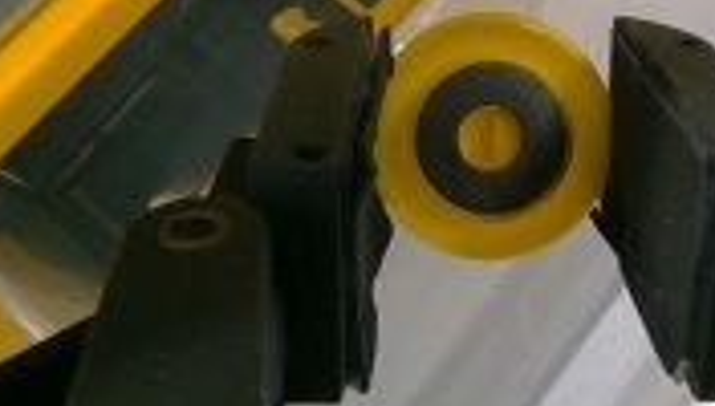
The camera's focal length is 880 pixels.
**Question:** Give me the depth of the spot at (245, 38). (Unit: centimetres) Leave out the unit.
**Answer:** 24.0

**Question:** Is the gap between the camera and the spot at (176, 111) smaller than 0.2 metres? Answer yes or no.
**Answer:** No.

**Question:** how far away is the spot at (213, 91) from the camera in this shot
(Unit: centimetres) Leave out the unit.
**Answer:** 24.0

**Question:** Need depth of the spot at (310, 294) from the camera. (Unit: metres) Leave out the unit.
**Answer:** 0.081

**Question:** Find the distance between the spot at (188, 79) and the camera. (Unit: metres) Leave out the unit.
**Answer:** 0.241

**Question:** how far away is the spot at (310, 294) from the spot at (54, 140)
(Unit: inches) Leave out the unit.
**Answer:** 6.8

